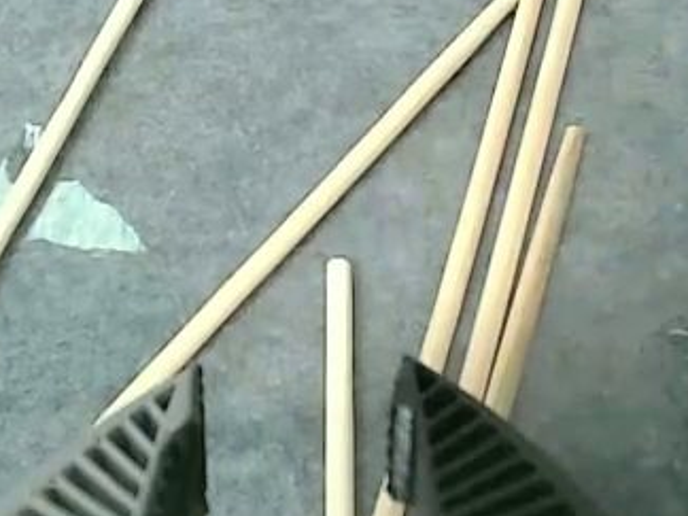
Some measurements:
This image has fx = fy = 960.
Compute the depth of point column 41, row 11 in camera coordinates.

about 25.6 cm

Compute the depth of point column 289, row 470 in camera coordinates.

about 20.1 cm

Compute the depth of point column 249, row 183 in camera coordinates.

about 22.9 cm

